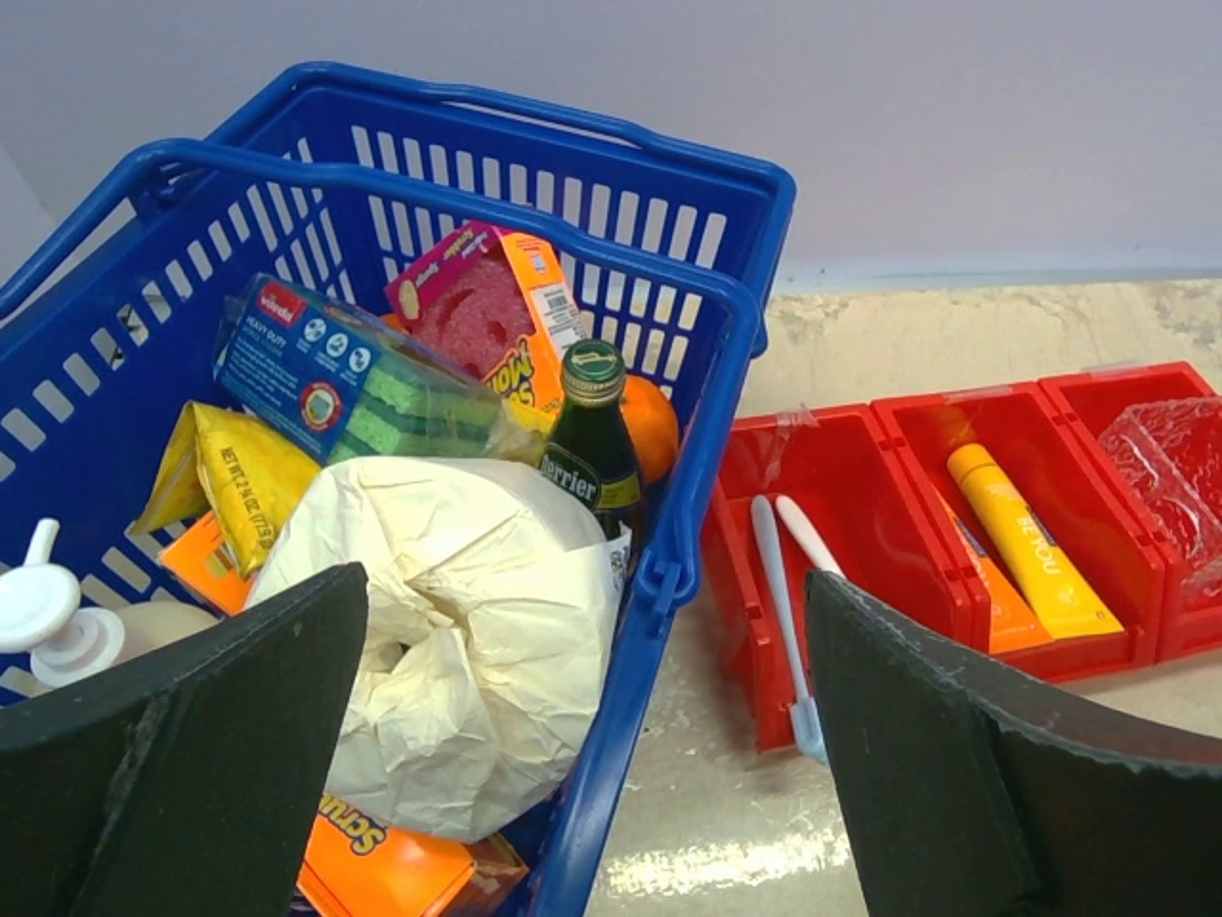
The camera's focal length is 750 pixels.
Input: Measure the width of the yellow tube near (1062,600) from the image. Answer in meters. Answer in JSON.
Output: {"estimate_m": 0.033}
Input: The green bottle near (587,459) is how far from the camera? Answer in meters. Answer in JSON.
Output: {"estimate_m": 0.346}
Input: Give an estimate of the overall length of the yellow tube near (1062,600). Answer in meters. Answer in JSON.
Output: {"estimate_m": 0.143}
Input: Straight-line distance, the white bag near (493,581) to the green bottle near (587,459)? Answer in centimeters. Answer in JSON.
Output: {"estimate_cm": 13.6}
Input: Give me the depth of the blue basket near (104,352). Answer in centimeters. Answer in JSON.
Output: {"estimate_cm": 33.4}
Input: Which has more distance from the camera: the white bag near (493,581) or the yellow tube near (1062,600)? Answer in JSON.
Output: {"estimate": "yellow tube"}
